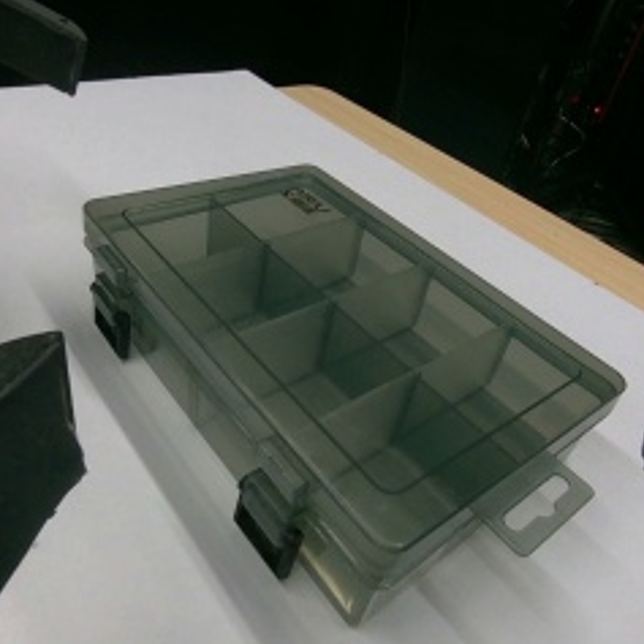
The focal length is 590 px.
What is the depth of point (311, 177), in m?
0.322
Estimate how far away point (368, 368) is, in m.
0.238
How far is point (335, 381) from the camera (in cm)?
26.0
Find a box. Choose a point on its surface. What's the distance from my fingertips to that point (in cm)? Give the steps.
Where the fingertips would meet: at (355, 351), depth ≈ 11.2 cm
Box: at (392, 403), depth ≈ 21.7 cm
Ahead = object depth - fingertip depth = 21.7 - 11.2 = 10.5 cm
Right of the fingertips ≈ 2.2 cm
Down from the fingertips ≈ 2.5 cm
Total distance = sqrt(ahead^2 + right^2 + down^2) = sqrt(10.5^2 + 2.2^2 + 2.5^2) = 11.0 cm
